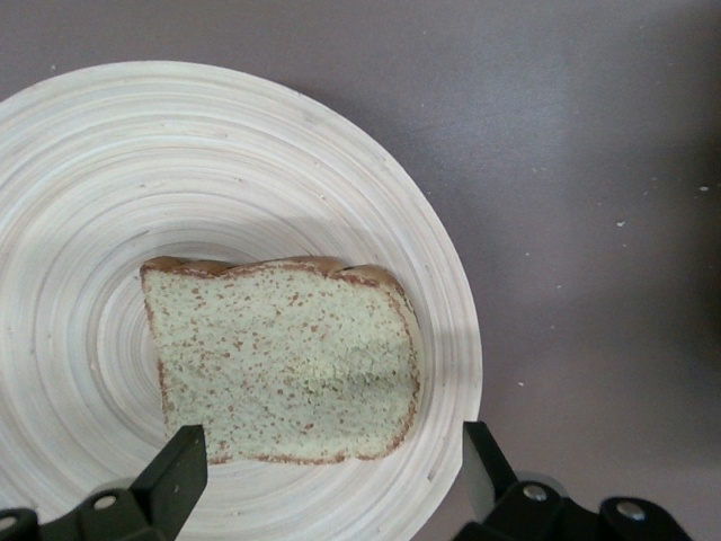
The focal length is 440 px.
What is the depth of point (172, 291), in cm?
22.8
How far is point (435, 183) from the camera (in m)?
0.24
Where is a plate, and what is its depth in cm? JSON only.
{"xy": [225, 158], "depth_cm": 21.2}
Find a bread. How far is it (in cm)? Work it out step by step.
Pixel: (282, 366)
Edge pixels: (158, 360), (420, 360)
Span in the image = 420 - 158 = 262 px
Real span ~ 14.2 cm
Depth = focal length * real span / span in the image = 440 * 14.2 / 262 = 23.8 cm
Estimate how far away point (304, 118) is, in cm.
19.5
